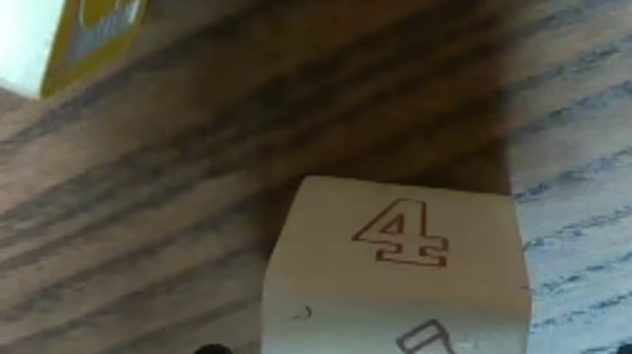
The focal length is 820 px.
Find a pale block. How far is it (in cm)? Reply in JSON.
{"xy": [392, 340], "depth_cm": 9.0}
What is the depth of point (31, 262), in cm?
12.5
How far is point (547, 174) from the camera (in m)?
0.117
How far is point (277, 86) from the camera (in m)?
0.115
